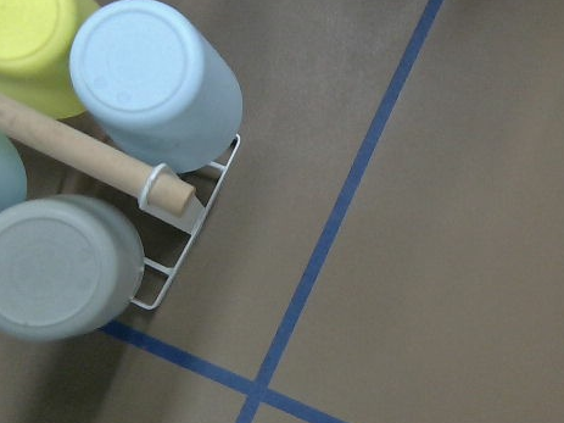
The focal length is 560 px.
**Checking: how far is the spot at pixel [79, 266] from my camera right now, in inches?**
9.2in.

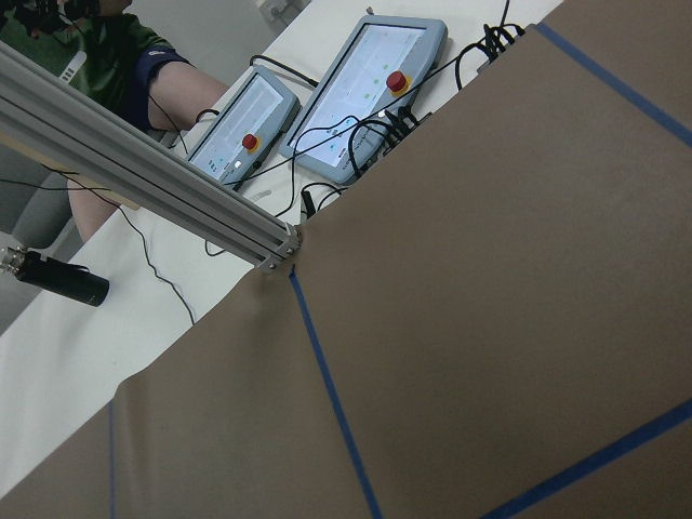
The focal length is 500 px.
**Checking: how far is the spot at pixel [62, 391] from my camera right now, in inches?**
44.7in.

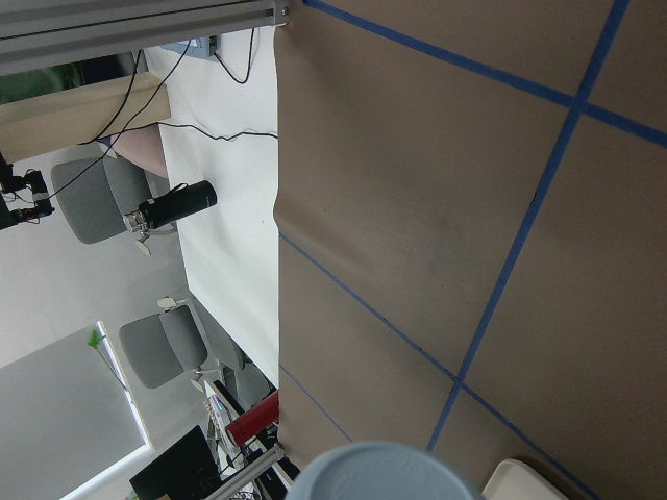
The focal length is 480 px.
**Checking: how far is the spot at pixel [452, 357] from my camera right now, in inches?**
25.3in.

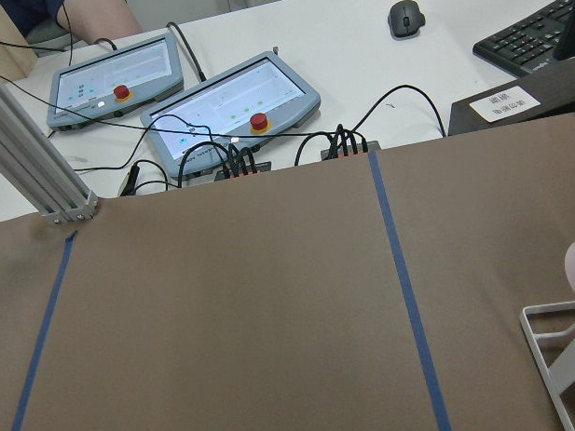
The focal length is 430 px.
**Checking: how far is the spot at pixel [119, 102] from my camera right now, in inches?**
34.3in.

